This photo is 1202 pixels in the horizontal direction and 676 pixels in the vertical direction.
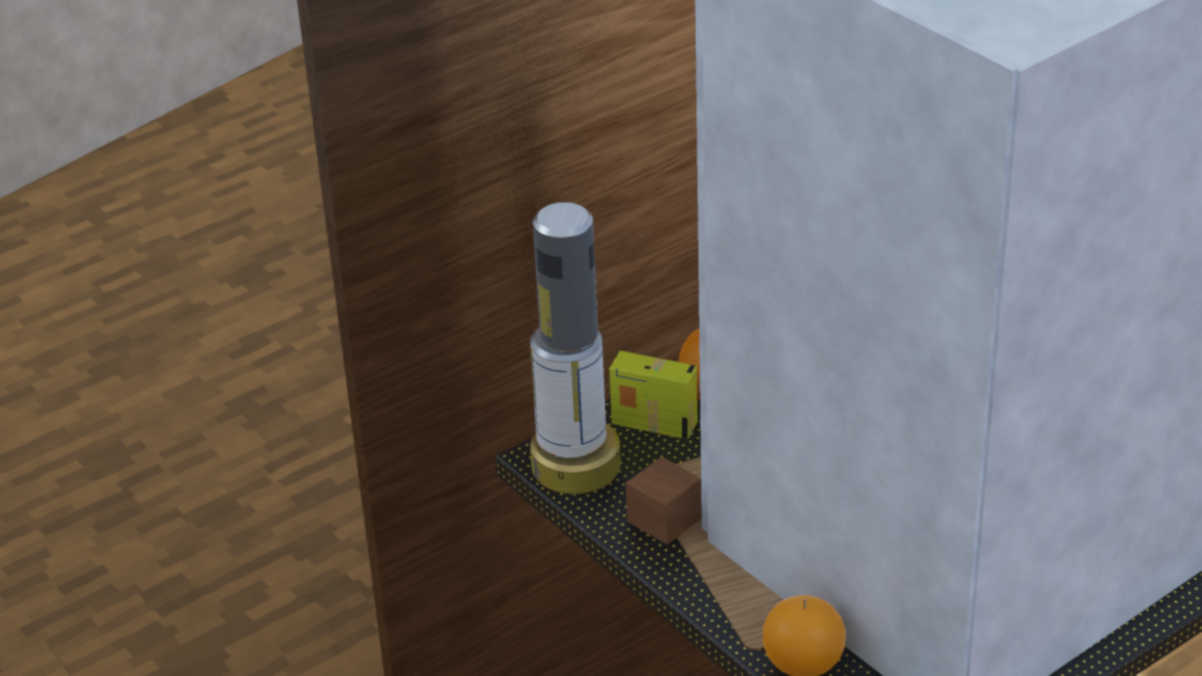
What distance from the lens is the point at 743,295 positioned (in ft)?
6.214

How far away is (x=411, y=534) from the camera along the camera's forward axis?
8.446 ft

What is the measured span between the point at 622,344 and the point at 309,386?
1.252 m

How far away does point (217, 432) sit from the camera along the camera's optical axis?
369.8cm

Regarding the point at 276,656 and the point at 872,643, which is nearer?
the point at 872,643

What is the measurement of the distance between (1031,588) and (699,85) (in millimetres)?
490

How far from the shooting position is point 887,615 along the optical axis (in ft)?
6.287

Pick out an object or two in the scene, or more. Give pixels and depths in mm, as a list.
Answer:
- can [565, 277]: 2033 mm
- cube [664, 500]: 2078 mm

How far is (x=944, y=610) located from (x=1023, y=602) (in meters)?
0.069

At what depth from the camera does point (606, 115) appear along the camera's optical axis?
2.455 metres

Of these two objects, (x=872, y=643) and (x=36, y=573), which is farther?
(x=36, y=573)

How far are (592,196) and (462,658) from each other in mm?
606

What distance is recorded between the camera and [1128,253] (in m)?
1.722

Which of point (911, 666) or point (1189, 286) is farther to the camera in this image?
point (911, 666)

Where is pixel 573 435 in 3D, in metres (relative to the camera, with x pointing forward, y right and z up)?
(2.135, -0.026, -0.091)

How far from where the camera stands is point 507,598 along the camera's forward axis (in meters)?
2.732

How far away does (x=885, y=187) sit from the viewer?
66.37 inches

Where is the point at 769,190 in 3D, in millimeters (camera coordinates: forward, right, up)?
(1804, 133, 117)
